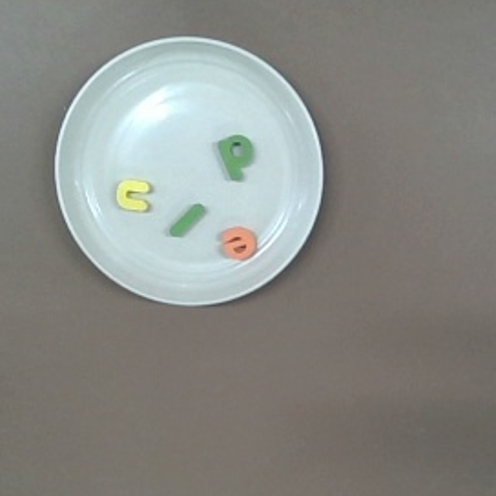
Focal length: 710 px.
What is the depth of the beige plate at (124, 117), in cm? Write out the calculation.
True size ≈ 20.2 cm
Opposite edges: (188, 37), (188, 305)
Size in the image = 305 - 37 = 268 px
Distance from the camera = focal length * true size / size in the image = 710 * 20.2 / 268 = 53.5 cm
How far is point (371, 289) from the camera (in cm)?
57.6
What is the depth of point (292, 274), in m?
0.57
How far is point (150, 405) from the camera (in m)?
0.59
